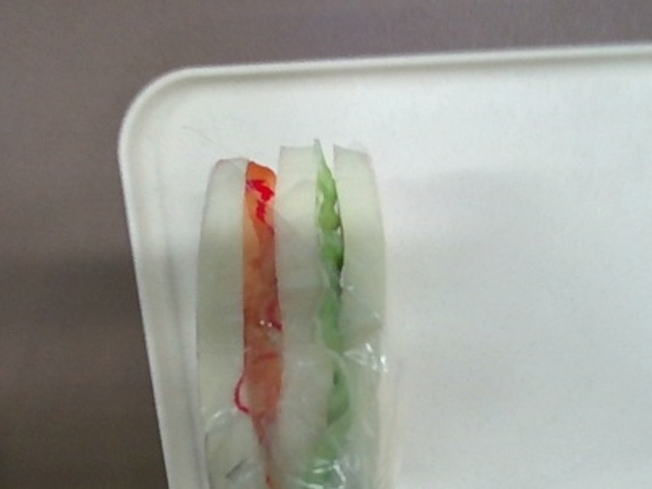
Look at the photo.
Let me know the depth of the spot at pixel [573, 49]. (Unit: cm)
25.4 centimetres
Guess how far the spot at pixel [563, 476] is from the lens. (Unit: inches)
11.1 inches
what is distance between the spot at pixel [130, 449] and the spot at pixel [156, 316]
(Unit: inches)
2.8 inches
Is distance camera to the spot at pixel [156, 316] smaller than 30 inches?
yes
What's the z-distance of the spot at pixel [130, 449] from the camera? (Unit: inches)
11.8 inches
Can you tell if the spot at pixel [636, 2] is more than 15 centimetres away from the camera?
yes
